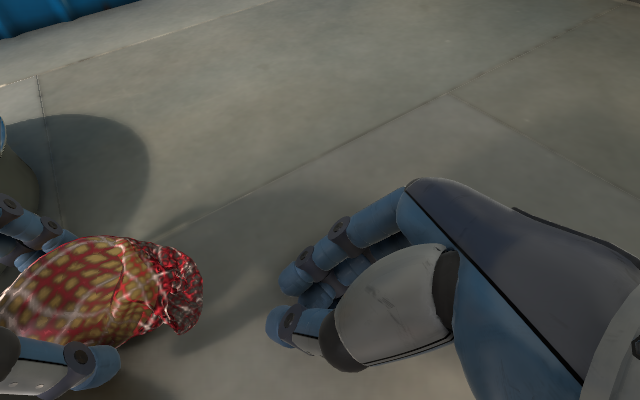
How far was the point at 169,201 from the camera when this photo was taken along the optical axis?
23.1cm

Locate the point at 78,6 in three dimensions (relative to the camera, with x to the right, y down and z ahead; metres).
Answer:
(-0.336, -0.269, 0.468)

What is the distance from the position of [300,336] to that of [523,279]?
0.07 meters

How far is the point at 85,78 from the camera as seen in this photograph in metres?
0.36

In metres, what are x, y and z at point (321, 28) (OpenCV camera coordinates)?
(0.002, -0.200, 0.393)

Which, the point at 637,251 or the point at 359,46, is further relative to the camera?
the point at 359,46

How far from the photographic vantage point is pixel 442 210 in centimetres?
9.3

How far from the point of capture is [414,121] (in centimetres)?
26.8

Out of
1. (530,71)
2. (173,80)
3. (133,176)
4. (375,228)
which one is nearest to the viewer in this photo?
(375,228)

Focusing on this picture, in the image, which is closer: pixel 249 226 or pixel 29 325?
pixel 29 325

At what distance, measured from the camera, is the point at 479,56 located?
1.066 feet

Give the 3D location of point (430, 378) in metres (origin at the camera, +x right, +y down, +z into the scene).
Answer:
(0.049, 0.079, 0.150)

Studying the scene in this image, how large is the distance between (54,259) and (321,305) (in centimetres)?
12.0

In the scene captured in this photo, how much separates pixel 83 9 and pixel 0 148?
1.264 feet

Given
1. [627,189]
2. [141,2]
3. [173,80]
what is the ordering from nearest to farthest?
[627,189]
[173,80]
[141,2]

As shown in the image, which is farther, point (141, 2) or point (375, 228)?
point (141, 2)

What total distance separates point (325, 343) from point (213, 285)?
109 mm

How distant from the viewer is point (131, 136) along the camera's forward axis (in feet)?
0.93

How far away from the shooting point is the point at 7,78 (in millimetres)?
370

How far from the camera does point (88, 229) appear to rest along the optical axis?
22.1 cm

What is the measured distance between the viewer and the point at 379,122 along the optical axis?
0.27 m

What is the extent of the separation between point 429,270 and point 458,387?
0.10 meters

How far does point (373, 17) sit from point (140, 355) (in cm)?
40.7
